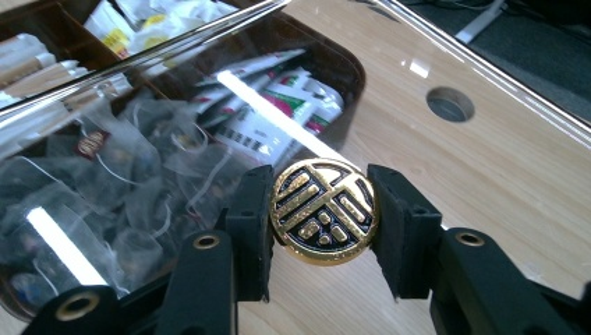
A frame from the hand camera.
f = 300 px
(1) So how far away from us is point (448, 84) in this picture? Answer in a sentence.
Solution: It's about 327 millimetres away.
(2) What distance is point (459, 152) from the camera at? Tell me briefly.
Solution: Looks like 278 millimetres.
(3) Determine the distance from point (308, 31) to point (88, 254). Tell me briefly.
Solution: Roughly 221 millimetres in a straight line.
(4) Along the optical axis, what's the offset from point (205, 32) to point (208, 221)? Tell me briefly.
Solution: Around -86 millimetres, I think.
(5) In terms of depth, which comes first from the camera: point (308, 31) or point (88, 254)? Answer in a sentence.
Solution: Point (88, 254) is closest.
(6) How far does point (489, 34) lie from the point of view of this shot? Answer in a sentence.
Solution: The camera is 1470 millimetres from point (489, 34).
